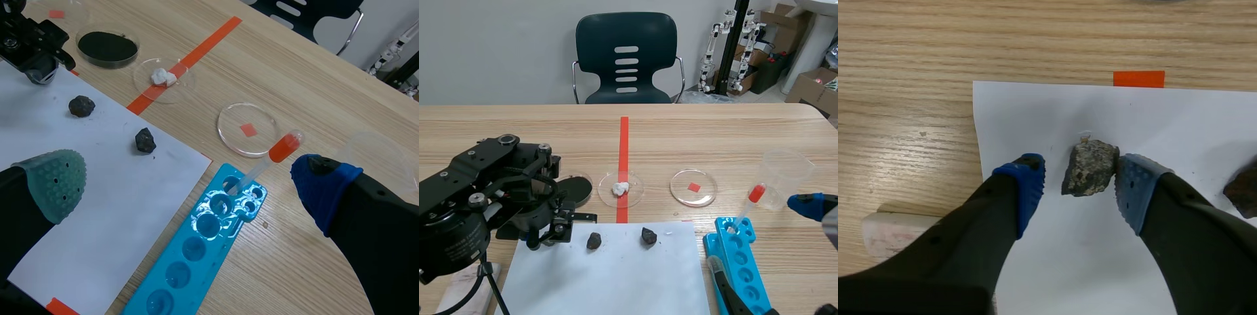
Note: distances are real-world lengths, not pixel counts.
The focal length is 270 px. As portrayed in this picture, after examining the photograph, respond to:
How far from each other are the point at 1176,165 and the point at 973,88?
99mm

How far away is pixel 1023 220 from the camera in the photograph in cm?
12.0

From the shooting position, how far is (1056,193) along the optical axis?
13.8cm

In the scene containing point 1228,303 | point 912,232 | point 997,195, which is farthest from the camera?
point 912,232

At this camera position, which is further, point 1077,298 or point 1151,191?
point 1077,298

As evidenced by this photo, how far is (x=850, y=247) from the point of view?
7.12 inches

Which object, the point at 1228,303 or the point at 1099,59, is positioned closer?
the point at 1228,303

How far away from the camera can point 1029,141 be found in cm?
12.7

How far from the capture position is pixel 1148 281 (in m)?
0.156

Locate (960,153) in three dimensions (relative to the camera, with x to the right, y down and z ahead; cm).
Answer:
(-4.4, -0.2, 13.6)

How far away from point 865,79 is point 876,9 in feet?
0.106

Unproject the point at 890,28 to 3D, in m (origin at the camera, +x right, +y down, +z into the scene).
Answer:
(-0.067, -0.055, 0.114)

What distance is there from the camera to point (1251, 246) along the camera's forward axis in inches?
2.58

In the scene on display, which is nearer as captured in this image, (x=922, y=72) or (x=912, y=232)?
(x=922, y=72)

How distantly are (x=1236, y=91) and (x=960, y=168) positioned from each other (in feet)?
0.427

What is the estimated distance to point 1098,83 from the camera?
0.112 m

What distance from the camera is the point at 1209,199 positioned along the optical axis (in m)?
0.126

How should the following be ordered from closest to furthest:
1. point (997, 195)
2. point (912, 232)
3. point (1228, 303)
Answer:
point (1228, 303), point (997, 195), point (912, 232)

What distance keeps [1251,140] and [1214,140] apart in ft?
0.050

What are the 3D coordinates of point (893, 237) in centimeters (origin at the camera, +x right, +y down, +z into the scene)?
(-8.8, 4.6, 15.2)

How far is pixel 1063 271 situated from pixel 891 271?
0.117m

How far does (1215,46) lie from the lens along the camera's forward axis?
100 millimetres

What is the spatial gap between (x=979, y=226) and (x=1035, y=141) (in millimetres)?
54
